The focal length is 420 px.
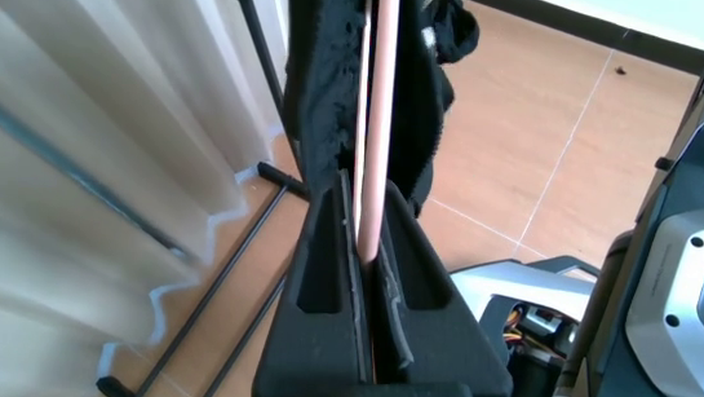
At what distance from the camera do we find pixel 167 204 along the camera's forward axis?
3.365ft

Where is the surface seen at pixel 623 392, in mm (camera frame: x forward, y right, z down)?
(289, 179, 128)

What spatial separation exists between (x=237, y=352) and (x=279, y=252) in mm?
304

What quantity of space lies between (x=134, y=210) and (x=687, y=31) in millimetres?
1671

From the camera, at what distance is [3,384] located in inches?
32.37

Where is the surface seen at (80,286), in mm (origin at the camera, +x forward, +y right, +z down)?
(891, -596, 193)

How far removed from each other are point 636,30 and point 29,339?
1913 millimetres

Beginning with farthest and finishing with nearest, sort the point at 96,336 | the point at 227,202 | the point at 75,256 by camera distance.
the point at 227,202 → the point at 96,336 → the point at 75,256

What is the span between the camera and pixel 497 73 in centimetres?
151.1

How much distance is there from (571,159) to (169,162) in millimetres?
1165

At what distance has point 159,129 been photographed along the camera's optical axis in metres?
0.88

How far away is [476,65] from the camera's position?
5.022ft

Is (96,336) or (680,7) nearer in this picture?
(96,336)

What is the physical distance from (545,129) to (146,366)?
4.586ft

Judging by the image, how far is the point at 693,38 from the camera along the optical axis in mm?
1385

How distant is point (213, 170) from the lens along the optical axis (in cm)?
108.4

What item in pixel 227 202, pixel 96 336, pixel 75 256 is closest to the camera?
pixel 75 256

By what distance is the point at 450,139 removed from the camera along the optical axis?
4.599 feet

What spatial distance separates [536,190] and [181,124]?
1.02 metres

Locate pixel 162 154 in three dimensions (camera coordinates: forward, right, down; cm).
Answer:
(95.5, -43.9, -10.3)

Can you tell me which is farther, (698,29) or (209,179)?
(698,29)

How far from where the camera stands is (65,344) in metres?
0.97

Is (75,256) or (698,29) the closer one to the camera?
(75,256)
